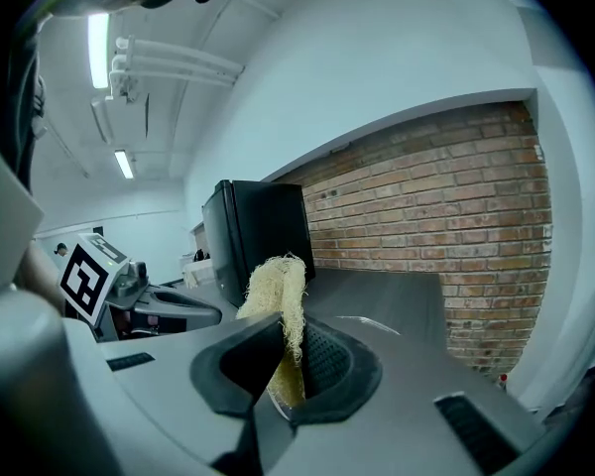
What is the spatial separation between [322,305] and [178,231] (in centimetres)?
415.0

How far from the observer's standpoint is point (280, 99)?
0.779 metres

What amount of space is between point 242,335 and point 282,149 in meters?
0.981

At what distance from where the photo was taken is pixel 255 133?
1.004 m

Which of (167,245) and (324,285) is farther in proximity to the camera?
(167,245)

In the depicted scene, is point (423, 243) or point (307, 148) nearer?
point (423, 243)

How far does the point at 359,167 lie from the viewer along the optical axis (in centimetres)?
69.4

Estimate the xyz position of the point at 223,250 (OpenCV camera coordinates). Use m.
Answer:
(-0.281, 0.048, 0.533)

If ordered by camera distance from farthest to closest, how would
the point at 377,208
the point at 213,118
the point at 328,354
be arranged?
the point at 213,118
the point at 377,208
the point at 328,354

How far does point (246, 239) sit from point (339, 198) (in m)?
0.560

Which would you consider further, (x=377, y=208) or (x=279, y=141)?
(x=279, y=141)

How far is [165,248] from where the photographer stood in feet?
9.596

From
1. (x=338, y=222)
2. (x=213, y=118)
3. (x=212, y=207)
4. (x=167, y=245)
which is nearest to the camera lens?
(x=212, y=207)

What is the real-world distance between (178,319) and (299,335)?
0.138 m

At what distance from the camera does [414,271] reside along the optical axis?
0.594 m

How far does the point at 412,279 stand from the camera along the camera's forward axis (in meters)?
0.539

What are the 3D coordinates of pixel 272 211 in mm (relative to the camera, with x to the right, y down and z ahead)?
(-99, -103, 577)

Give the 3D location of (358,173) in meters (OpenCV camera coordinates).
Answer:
(0.314, -0.332, 0.705)

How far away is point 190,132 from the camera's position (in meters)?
1.932

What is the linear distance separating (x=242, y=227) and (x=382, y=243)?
63.9 centimetres

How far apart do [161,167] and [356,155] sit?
418.1 cm

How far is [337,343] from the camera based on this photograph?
0.066 m

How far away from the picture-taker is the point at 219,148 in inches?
58.72
